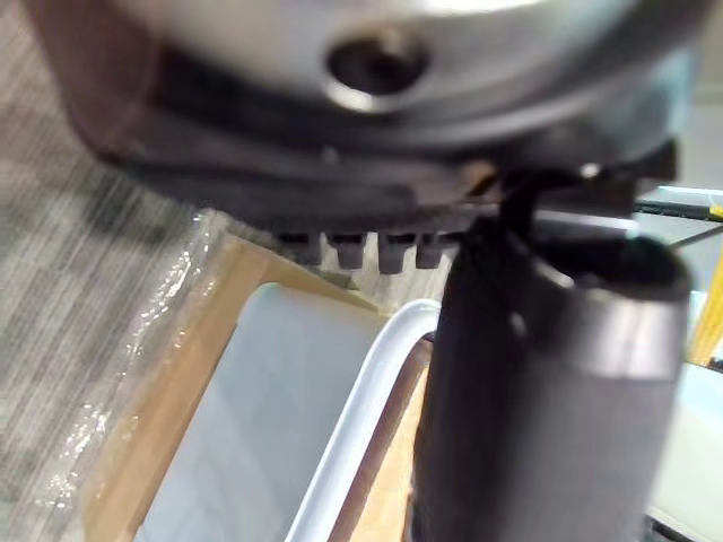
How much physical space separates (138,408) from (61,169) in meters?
0.472

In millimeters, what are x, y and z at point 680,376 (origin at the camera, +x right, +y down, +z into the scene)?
(41, 11, 46)

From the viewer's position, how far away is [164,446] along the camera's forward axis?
584 millimetres

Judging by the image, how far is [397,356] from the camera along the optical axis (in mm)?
300

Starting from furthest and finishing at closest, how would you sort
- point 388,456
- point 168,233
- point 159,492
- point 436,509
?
point 168,233, point 159,492, point 388,456, point 436,509

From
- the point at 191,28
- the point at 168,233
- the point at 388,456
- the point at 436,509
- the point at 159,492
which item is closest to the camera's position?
the point at 191,28

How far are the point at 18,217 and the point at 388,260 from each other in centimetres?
71.5

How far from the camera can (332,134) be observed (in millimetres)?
45

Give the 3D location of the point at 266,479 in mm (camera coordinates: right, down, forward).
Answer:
(-114, 193, 353)

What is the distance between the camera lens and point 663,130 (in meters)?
0.048

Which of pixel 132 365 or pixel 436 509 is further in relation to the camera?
pixel 132 365

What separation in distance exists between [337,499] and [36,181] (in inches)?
26.16

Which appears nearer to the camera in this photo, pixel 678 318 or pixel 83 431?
pixel 678 318

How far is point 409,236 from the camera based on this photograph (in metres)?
0.099

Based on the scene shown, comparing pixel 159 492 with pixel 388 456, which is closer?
pixel 388 456

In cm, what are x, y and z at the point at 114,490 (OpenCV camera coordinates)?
(-50.4, 38.1, 65.5)

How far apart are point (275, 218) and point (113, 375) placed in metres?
0.861

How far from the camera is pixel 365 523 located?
320 millimetres

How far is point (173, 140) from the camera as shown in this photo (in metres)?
0.045

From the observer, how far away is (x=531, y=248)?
51 millimetres

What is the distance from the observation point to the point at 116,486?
65.3cm

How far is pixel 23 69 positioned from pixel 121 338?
0.475 metres

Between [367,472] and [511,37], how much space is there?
341 mm
